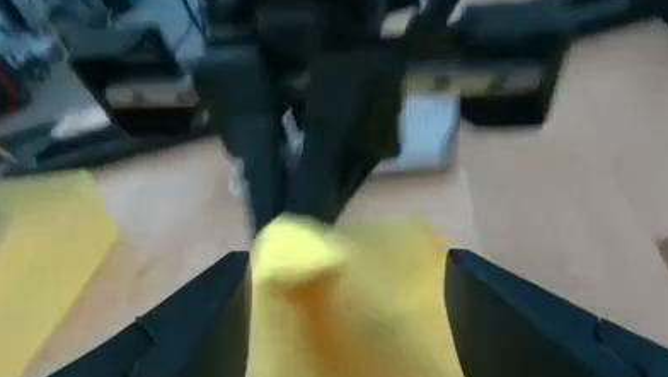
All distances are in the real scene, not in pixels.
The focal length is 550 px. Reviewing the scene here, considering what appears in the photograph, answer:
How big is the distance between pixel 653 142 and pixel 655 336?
6.21 inches

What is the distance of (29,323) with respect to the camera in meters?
0.418

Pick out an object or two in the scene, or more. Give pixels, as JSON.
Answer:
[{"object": "yellow towel", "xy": [351, 331]}]

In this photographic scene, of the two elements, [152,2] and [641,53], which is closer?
[641,53]

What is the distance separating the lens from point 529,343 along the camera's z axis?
0.253 feet

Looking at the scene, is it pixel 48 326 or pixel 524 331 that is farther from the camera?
pixel 48 326

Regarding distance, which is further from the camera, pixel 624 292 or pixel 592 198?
pixel 592 198

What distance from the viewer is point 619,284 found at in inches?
12.33

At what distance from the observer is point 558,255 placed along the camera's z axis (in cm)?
34.1

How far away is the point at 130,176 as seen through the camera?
1.973ft

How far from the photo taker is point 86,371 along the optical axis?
6.0cm

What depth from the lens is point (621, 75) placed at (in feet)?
1.495

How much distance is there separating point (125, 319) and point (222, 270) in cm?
36.8

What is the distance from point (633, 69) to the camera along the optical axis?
457mm

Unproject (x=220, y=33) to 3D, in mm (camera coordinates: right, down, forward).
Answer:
(-42, -58, 202)

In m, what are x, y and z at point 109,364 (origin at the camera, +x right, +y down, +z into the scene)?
(-0.026, 0.020, 0.062)

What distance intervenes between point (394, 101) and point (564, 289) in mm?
188

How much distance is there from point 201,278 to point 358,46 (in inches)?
4.96
